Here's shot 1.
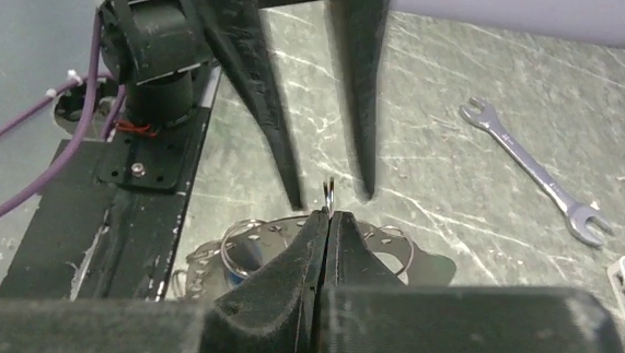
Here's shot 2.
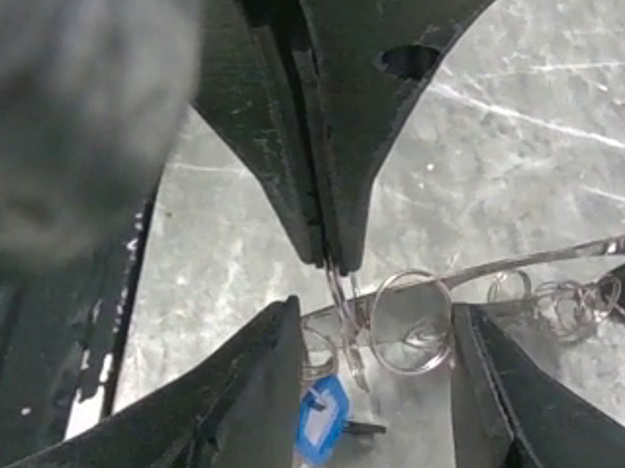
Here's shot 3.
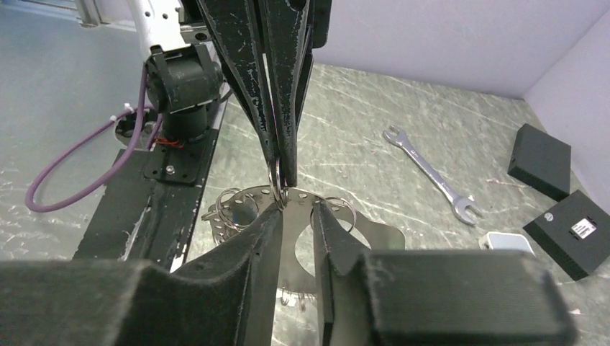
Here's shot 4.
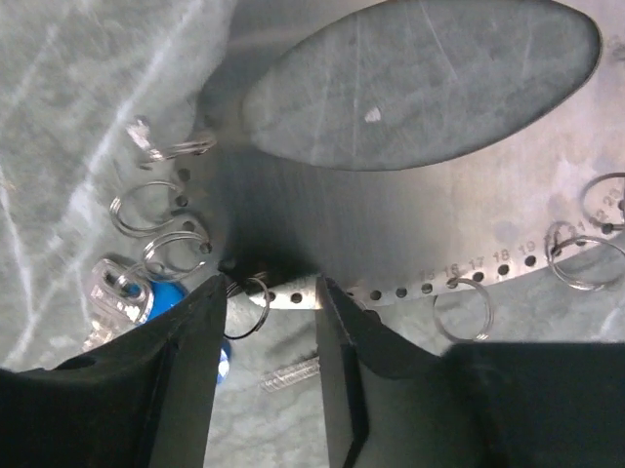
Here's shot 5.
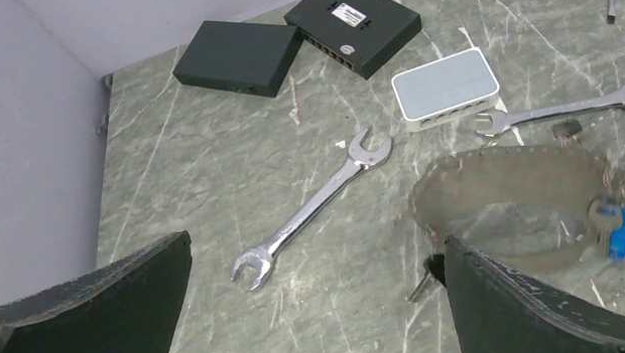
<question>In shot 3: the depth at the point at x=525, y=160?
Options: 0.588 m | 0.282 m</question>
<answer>0.588 m</answer>
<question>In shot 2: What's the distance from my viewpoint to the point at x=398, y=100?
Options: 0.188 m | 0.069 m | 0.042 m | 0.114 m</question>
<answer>0.114 m</answer>
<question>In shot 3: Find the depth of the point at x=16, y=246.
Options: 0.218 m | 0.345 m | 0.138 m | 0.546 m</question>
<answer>0.345 m</answer>
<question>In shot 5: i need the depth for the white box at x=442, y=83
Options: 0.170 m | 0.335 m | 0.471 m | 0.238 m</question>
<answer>0.471 m</answer>
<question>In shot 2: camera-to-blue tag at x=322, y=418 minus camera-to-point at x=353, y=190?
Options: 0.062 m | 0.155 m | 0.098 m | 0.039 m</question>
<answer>0.155 m</answer>
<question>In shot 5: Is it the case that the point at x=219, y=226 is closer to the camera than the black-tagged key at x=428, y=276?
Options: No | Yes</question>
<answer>No</answer>
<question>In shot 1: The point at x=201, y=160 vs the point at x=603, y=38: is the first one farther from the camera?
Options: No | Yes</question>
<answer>No</answer>
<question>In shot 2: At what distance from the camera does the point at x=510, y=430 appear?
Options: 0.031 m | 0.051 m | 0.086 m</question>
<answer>0.086 m</answer>
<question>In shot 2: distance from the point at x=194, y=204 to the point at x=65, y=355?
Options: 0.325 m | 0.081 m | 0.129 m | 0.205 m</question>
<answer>0.081 m</answer>
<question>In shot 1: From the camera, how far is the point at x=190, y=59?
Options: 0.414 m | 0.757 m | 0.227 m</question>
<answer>0.414 m</answer>
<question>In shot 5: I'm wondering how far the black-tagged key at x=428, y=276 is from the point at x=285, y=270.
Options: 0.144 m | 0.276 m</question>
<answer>0.144 m</answer>
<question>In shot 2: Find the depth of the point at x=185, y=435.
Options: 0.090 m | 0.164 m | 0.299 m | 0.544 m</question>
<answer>0.090 m</answer>
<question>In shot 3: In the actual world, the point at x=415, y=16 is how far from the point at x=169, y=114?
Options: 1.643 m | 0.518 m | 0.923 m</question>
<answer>0.518 m</answer>
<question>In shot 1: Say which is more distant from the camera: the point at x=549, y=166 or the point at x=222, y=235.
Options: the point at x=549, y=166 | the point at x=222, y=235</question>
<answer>the point at x=549, y=166</answer>
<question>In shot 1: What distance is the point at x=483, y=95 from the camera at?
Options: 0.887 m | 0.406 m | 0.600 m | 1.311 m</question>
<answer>0.600 m</answer>
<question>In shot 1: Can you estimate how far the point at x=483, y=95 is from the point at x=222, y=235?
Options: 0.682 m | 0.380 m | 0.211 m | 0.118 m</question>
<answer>0.380 m</answer>
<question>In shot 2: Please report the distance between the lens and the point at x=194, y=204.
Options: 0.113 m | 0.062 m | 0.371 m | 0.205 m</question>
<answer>0.371 m</answer>
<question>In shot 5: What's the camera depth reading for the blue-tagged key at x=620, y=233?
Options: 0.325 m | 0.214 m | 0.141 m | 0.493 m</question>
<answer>0.325 m</answer>
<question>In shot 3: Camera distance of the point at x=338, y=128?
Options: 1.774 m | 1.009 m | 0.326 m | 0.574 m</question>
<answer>0.574 m</answer>
